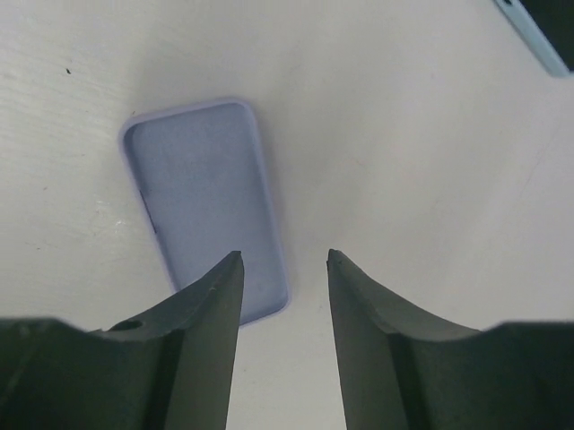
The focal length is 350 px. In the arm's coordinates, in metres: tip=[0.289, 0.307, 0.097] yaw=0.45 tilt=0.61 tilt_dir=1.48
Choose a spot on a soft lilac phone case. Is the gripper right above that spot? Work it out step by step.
Soft lilac phone case: pixel (206, 202)
Spot straight below the gripper: (242, 203)
Error right in the image ≈ -0.022 m
Error up in the image ≈ 0.003 m
Image right, in the arm's axes = (cos(yaw), sin(yaw)) = (cos(0.45), sin(0.45)) = (0.900, 0.435)
Image up, in the arm's axes = (-sin(yaw), cos(yaw)) = (-0.435, 0.900)
Move = error right × image right + error up × image up = -0.022 × (0.900, 0.435) + 0.003 × (-0.435, 0.900) = (-0.021, -0.007) m
Goal = tip + move = (0.289, 0.307) + (-0.021, -0.007) = (0.268, 0.300) m
Length of the move = √((-0.021)² + (-0.007)²) = 0.022 m
Lined up (within 0.02 m)? 0.022 ≥ 0.02, so no
